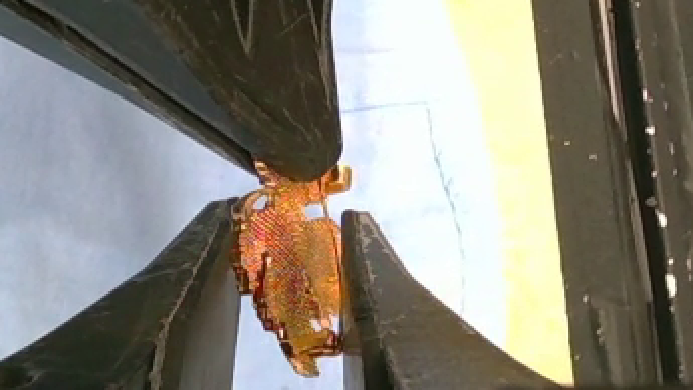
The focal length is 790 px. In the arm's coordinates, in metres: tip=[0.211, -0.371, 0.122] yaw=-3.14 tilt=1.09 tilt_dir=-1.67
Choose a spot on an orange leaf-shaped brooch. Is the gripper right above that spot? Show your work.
Orange leaf-shaped brooch: pixel (288, 250)
Spot straight below the gripper: (290, 224)
Gap right in the picture ≈ -0.001 m
Gap up in the picture ≈ -0.005 m
Picture right, in the arm's axes = (cos(yaw), sin(yaw)) = (cos(-3.14), sin(-3.14)) = (-1.000, -0.002)
Picture up, in the arm's axes = (-sin(yaw), cos(yaw)) = (0.002, -1.000)
Move = gap right × picture right + gap up × picture up = -0.001 × (-1.000, -0.002) + (-0.005) × (0.002, -1.000) = (0.001, 0.005) m
Target = tip + move = (0.211, -0.371) + (0.001, 0.005) = (0.212, -0.366) m
Distance to move = √(0.001² + 0.005²) = 0.005 m
Lined up (within 0.02 m)? 0.005 < 0.02, so yes
